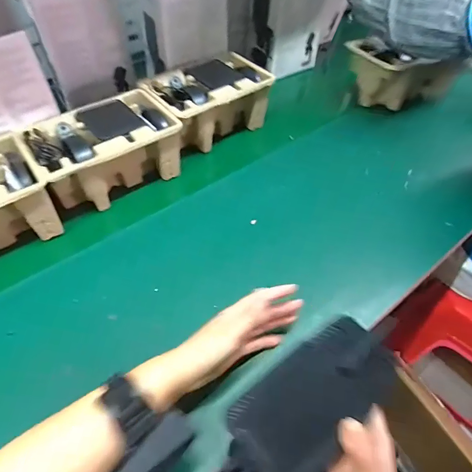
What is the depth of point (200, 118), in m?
0.646
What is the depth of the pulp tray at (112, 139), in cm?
59.4
